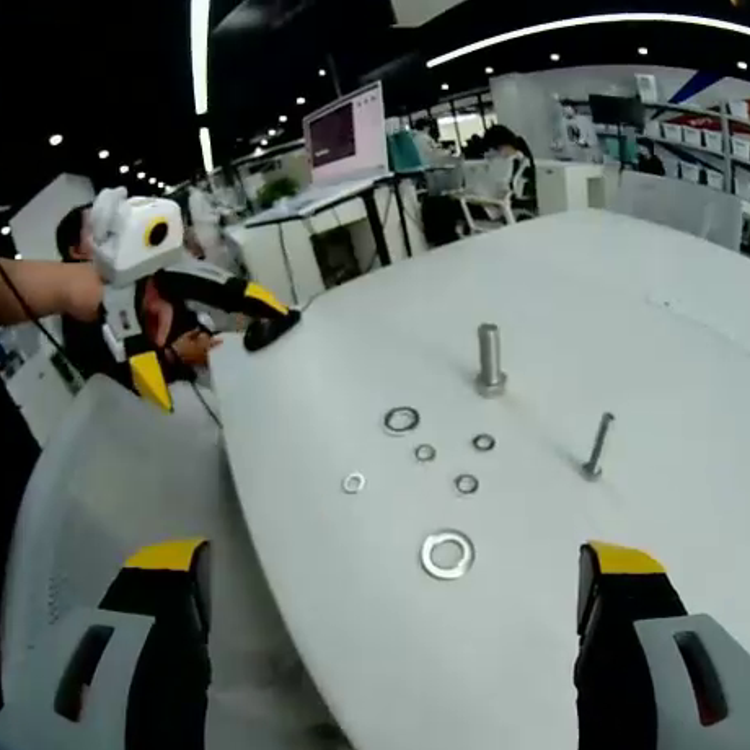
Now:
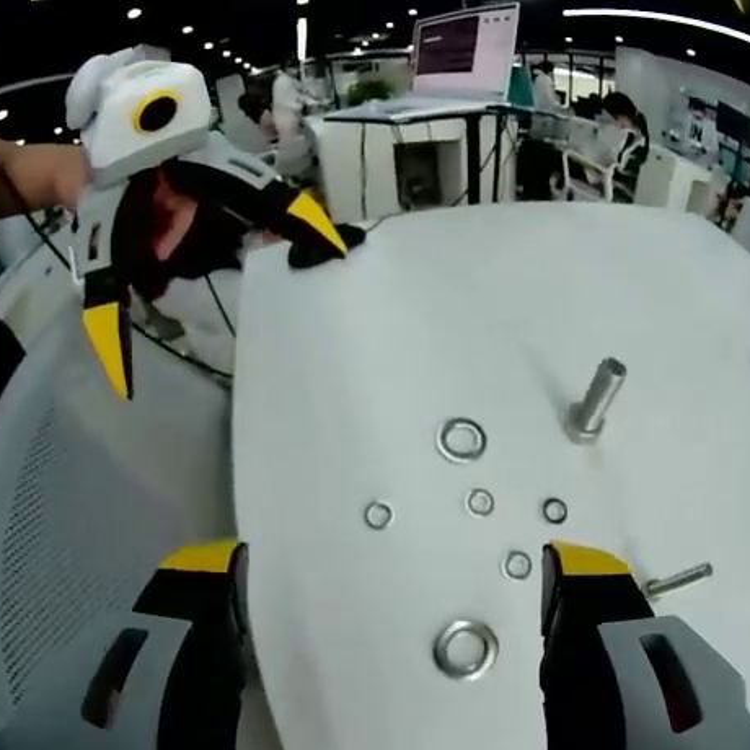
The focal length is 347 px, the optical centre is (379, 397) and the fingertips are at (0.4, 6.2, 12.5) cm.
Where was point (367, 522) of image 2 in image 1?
[345, 491]
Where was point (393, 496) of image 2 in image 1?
[360, 469]
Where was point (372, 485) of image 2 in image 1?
[342, 467]
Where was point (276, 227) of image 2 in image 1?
[239, 308]
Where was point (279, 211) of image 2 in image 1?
[239, 296]
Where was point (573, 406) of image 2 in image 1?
[478, 373]
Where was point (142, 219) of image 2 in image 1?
[143, 314]
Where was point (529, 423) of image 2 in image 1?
[447, 394]
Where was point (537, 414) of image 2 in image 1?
[452, 387]
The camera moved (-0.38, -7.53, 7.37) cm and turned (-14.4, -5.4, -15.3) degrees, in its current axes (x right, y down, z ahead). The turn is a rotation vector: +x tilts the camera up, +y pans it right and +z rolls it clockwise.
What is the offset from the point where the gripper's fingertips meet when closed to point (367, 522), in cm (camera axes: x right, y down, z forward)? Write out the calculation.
In image 1: (345, 491)
Lens distortion: small
Without the rotation = (345, 491) rotated by (14.4, 5.4, 15.3) degrees = (367, 395)
Parallax in y = 395 - 522 = -127 px
Pixels from centre = 395 - 397 = -2 px
Depth = (focal length * move down - pixels from centre * move ahead) / parallax = (347 * (-7.53) - (-2) * 7.37) / (-127) = (-2612.91 - (-14.74)) / (-127) = -2598.17 / (-127) = 20.5 cm
Right of the camera: about -0.7 cm
Down from the camera: about 7.8 cm
From the fingertips = (right, down, depth) - fingertips = (-0.7, 7.8, 20.5) - (0.4, 6.2, 12.5) = (-1.1, 1.6, 8.0) cm
Would closing now pinch that exact spot? no
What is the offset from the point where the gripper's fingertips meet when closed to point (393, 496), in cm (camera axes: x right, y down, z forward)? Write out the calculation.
In image 1: (360, 469)
Lens distortion: small
Without the rotation = (360, 469) rotated by (14.4, 5.4, 15.3) degrees = (386, 379)
Parallax in y = 379 - 496 = -117 px
Pixels from centre = 379 - 397 = -18 px
Depth = (focal length * move down - pixels from centre * move ahead) / parallax = (347 * (-7.53) - (-18) * 7.37) / (-117) = (-2612.91 - (-132.66)) / (-117) = -2480.25 / (-117) = 21.2 cm
Right of the camera: about 0.9 cm
Down from the camera: about 6.2 cm
From the fingertips = (right, down, depth) - fingertips = (0.9, 6.2, 21.2) - (0.4, 6.2, 12.5) = (0.5, 0.0, 8.7) cm
Would closing now pinch that exact spot? no
